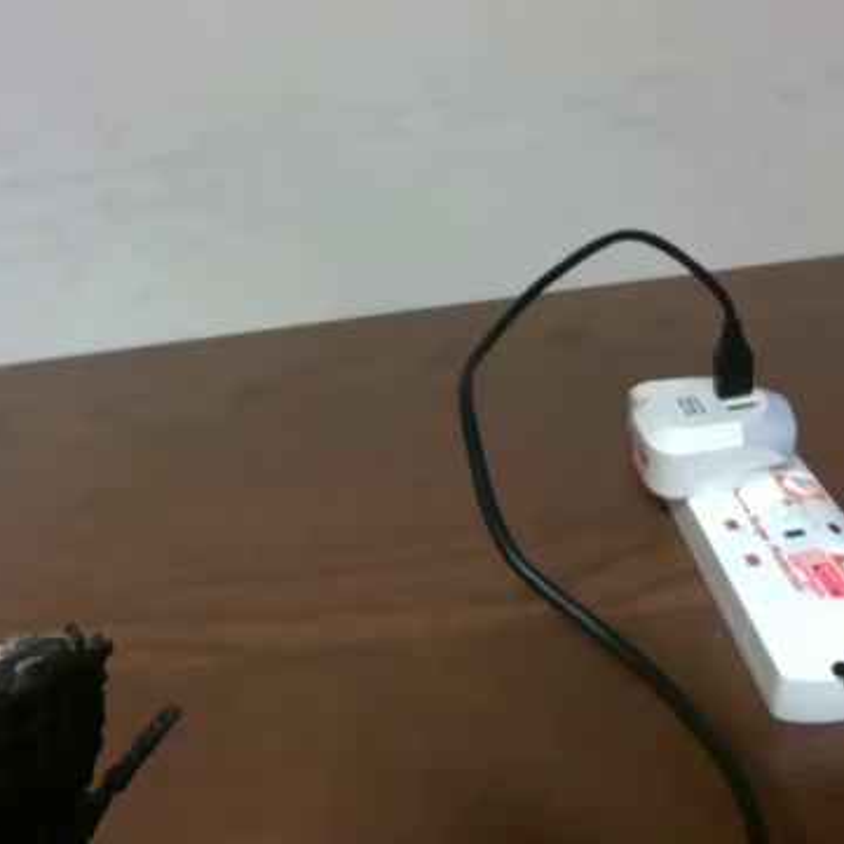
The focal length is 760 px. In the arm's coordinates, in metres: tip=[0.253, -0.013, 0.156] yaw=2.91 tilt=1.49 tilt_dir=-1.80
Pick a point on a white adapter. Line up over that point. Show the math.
White adapter: pixel (716, 427)
Spot straight below the gripper: below the picture
Error right in the picture ≈ 0.100 m
Error up in the picture ≈ 0.223 m
Picture right, in the arm's axes = (cos(yaw), sin(yaw)) = (cos(2.91), sin(2.91)) = (-0.973, 0.230)
Picture up, in the arm's axes = (-sin(yaw), cos(yaw)) = (-0.230, -0.973)
Move = error right · picture right + error up · picture up = 0.100 · (-0.973, 0.230) + 0.223 · (-0.230, -0.973) = (-0.149, -0.194) m
New position = tip + move = (0.253, -0.013) + (-0.149, -0.194) = (0.104, -0.207) m
Length of the move = √((-0.149)² + (-0.194)²) = 0.245 m
Lined up to begin with (within 0.02 m)? 0.245 ≥ 0.02, so no
